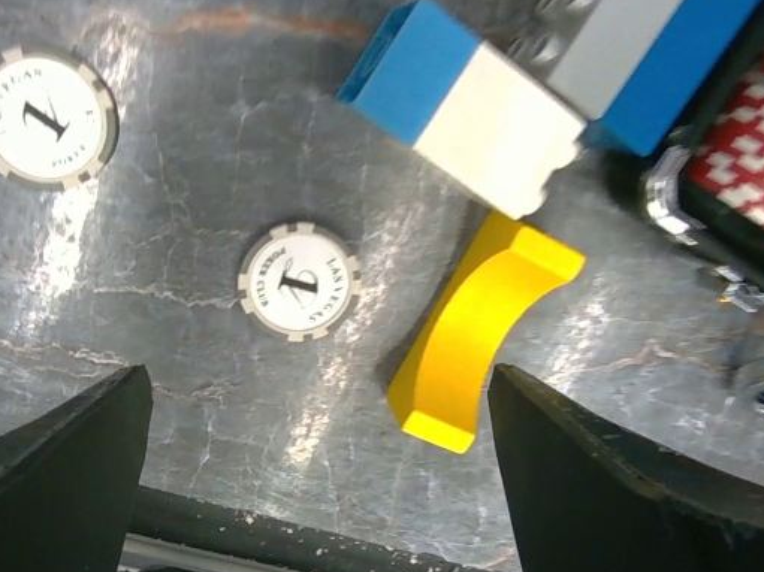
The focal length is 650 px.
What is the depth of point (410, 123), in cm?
16.9
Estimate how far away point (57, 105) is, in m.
0.181
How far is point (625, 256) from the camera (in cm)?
22.7
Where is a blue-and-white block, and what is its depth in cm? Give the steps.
Pixel: (441, 91)
Opposite edges: (429, 159), (503, 56)
Span in the image = sqrt((503 - 429)^2 + (159 - 56)^2) = 127 px
True span ≈ 3.2 cm
Depth = focal length * true span / span in the image = 650 * 3.2 / 127 = 16.4 cm
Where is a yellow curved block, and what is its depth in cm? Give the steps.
Pixel: (516, 263)
Opposite edges: (420, 438), (539, 233)
Span in the image = sqrt((539 - 420)^2 + (438 - 233)^2) = 237 px
True span ≈ 7.4 cm
Depth = focal length * true span / span in the image = 650 * 7.4 / 237 = 20.3 cm
